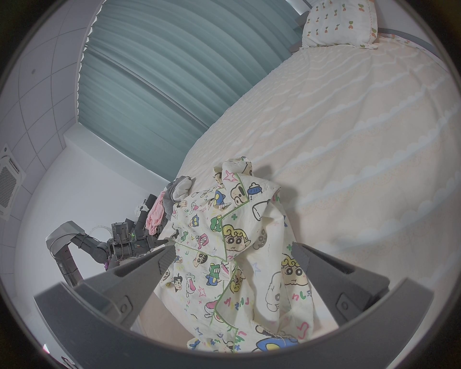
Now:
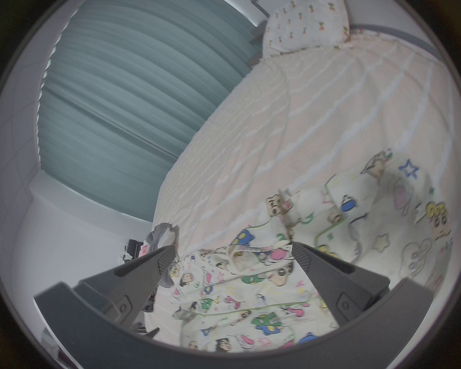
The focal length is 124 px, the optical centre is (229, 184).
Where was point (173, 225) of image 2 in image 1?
[192, 178]
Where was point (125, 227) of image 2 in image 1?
[150, 183]
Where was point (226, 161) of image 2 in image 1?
[245, 129]
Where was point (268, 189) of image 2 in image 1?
[264, 148]
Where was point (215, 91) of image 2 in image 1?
[254, 71]
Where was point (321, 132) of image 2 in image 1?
[315, 110]
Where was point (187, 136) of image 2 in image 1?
[221, 109]
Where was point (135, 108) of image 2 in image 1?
[177, 77]
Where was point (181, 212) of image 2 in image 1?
[201, 167]
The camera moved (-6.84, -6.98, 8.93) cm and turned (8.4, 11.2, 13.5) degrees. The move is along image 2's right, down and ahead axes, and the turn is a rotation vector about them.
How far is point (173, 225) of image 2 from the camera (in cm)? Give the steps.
In image 1: (192, 178)
Lens distortion: too large to triangulate
Depth by eye ≈ 55.9 cm
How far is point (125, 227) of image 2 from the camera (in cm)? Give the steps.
In image 1: (150, 183)
Lens distortion: too large to triangulate
Depth by eye ≈ 179.2 cm
